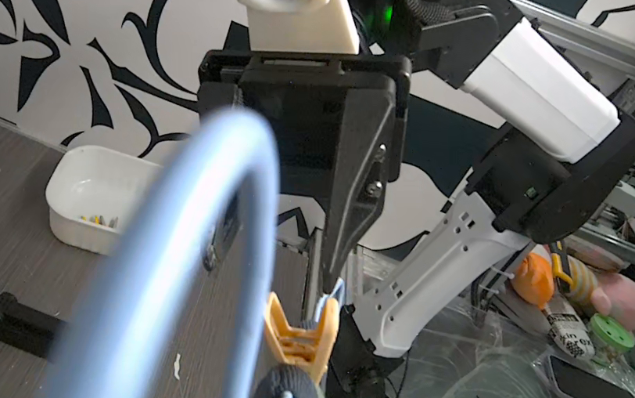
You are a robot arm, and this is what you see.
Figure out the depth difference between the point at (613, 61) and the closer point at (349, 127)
approx. 52.4 cm
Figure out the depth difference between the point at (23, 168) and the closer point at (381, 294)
approx. 13.0 cm
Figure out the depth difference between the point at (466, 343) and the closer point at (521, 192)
approx. 38.4 cm
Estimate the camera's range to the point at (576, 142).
approx. 49.9 cm
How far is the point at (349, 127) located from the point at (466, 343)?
approx. 76.1 cm
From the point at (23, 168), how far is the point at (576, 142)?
approx. 73.8 cm
